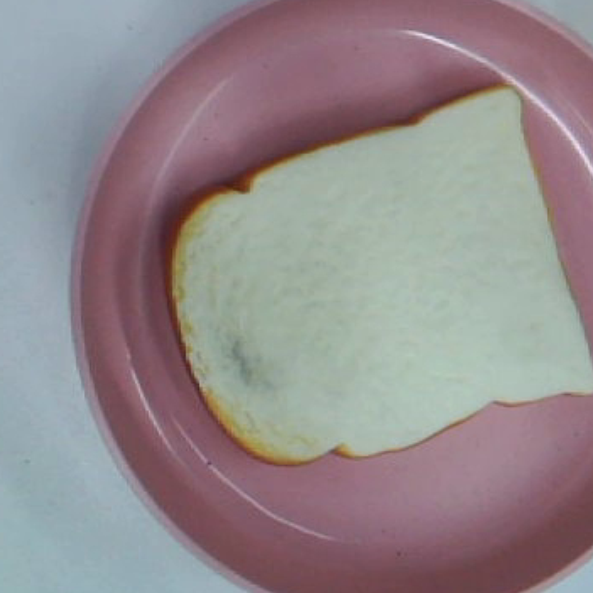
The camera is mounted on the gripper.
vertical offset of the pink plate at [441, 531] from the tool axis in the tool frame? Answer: 132 mm down
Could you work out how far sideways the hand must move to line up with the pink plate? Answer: 53 mm right
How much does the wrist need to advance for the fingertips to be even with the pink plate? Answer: ~134 mm
